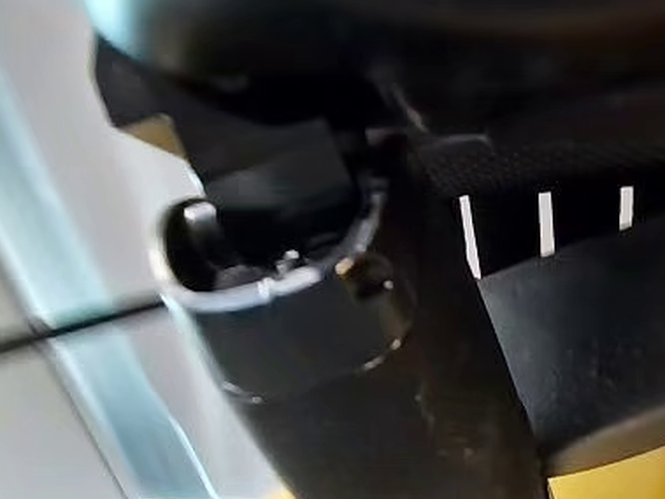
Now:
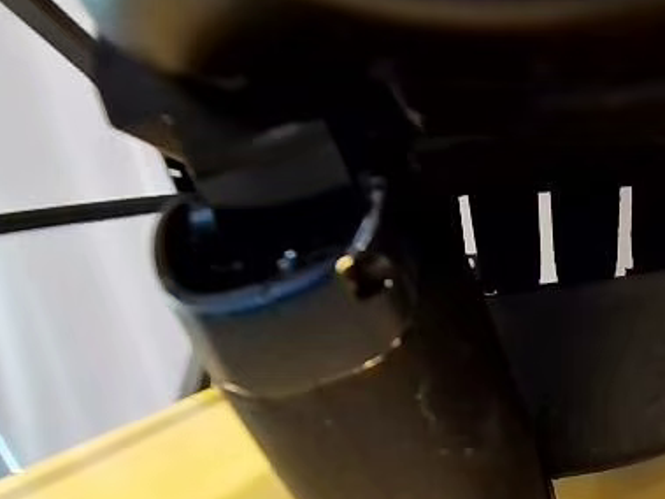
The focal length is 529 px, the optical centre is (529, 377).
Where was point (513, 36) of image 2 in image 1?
on the gripper
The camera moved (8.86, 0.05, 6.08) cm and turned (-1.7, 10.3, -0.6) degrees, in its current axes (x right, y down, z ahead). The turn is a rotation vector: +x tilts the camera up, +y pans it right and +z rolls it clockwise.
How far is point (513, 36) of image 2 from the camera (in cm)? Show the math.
Same point in image 1: it moves with the camera, so can't triangulate
Estimated depth ≈ 4.8 cm
